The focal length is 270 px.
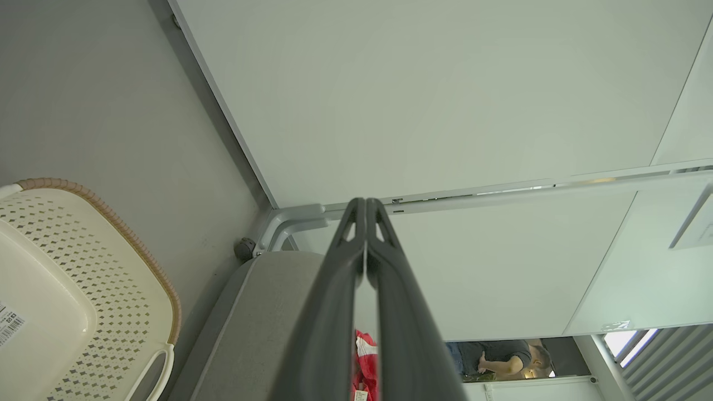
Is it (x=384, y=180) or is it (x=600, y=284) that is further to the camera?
(x=600, y=284)

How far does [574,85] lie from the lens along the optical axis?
24.68 inches

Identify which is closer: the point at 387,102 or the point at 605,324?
the point at 387,102

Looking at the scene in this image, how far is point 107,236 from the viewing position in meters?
0.35

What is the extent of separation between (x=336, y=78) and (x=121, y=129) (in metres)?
0.46

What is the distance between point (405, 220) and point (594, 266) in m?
0.79

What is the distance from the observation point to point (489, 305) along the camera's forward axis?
1.22m

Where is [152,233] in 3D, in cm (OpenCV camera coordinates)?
(-42.0, 8.8, 54.9)

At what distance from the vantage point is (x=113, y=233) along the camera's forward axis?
0.35m

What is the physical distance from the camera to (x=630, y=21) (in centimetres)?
53.6

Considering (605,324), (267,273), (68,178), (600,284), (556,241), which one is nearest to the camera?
(68,178)

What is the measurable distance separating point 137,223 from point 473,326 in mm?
1428

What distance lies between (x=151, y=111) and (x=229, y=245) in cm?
39.6

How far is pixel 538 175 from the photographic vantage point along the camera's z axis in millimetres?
790

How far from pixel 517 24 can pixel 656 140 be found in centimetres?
53.6

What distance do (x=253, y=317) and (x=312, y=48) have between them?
0.60m

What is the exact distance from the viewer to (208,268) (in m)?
0.69

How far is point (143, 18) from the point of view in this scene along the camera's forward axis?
0.57 m

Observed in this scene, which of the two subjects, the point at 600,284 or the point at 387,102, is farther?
the point at 600,284

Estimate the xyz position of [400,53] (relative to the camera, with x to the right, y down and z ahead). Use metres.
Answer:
(0.099, -0.311, 0.613)

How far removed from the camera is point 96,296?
40.9 cm

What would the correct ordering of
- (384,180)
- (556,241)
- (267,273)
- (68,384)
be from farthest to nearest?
(556,241) → (384,180) → (267,273) → (68,384)

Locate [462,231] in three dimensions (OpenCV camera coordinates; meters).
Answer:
(0.366, 0.142, 0.946)
